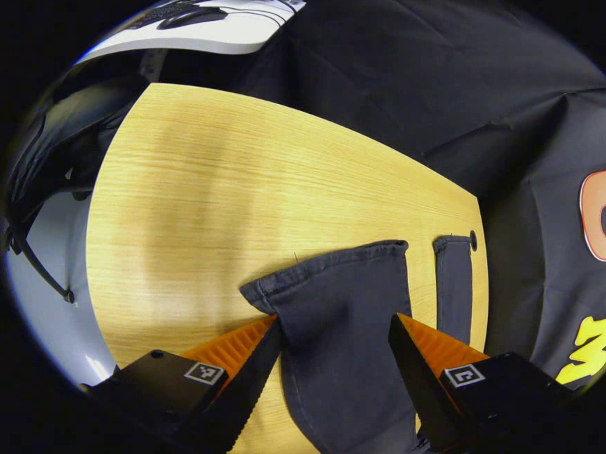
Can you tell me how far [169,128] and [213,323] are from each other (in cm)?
15.0

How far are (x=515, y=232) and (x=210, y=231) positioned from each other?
0.658 m

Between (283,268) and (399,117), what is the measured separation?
641mm

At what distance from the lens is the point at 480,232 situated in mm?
442

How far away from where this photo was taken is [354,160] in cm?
21.2

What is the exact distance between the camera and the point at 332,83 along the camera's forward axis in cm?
52.2

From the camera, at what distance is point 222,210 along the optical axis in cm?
13.8

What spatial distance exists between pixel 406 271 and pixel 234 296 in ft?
0.588

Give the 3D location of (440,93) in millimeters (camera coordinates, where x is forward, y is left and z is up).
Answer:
(418, -350, 430)

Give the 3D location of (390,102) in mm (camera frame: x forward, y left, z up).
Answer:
(516, -232, 417)

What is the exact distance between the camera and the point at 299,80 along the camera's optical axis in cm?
53.5

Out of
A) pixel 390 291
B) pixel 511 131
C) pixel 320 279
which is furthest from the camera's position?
pixel 511 131

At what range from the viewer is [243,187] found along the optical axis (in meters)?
0.147

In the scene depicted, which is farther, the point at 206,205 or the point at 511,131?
the point at 511,131

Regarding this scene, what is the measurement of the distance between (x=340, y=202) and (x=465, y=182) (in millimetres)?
597

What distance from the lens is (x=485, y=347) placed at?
39.8 centimetres

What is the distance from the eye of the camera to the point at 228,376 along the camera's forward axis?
0.069 meters

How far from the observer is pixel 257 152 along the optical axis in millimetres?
158

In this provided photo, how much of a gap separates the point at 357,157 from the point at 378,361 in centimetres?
23.3

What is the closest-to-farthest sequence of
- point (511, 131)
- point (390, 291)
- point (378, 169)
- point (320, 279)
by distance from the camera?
point (320, 279) → point (390, 291) → point (378, 169) → point (511, 131)

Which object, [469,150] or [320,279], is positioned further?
[469,150]

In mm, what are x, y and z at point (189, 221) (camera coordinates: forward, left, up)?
(125, 71, 5)

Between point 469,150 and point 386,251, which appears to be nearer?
point 386,251
